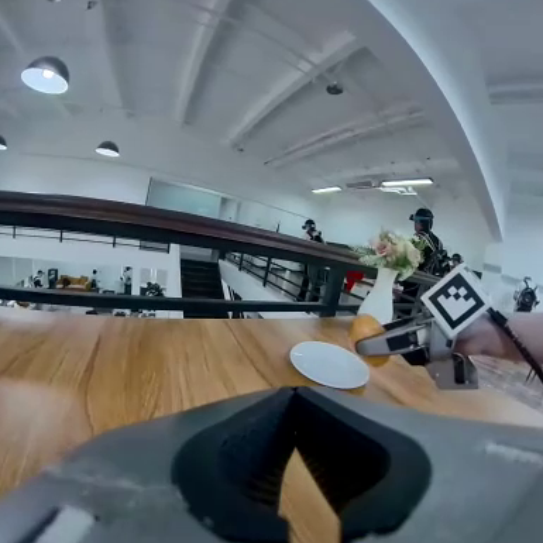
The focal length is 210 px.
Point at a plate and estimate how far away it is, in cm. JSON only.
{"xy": [327, 364], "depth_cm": 38.5}
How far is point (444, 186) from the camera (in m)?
4.022
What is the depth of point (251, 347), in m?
0.406
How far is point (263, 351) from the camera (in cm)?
39.9
